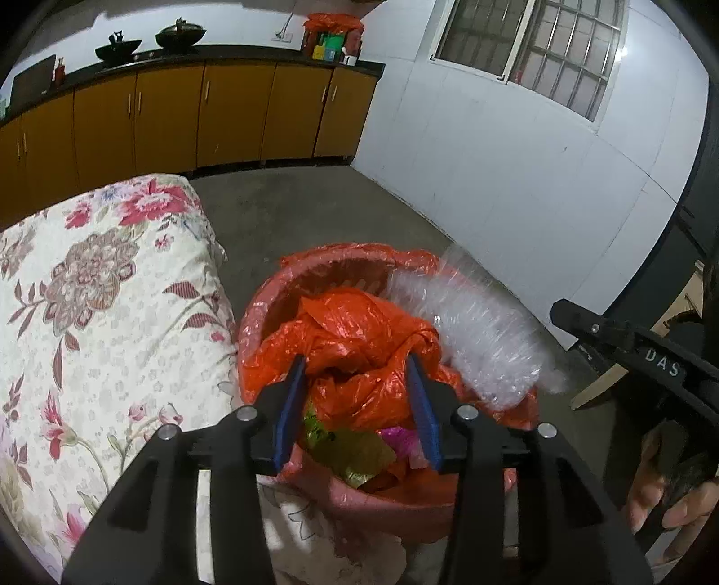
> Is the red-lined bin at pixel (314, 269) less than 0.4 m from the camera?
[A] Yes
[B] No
A
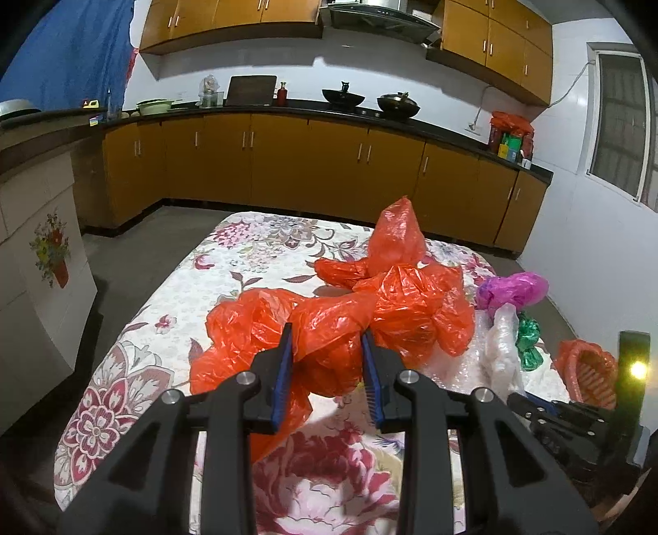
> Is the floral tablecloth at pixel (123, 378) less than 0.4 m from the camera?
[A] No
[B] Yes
B
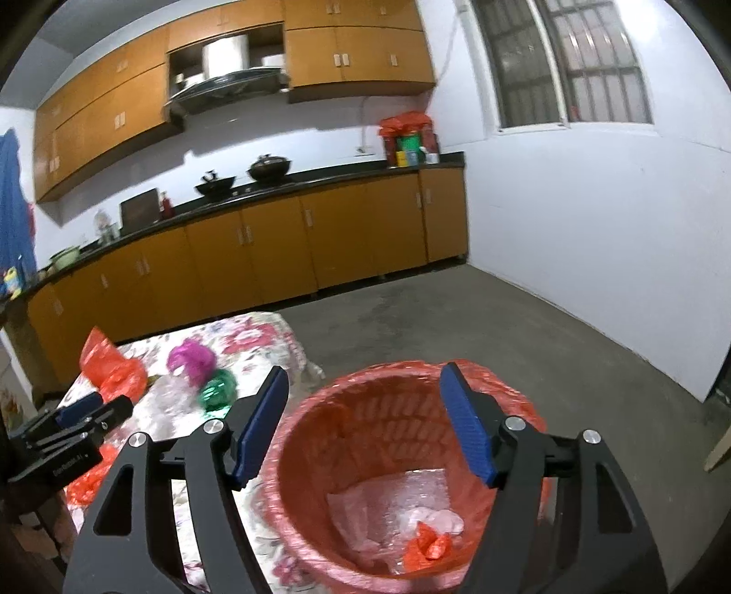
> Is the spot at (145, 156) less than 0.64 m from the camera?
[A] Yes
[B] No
B
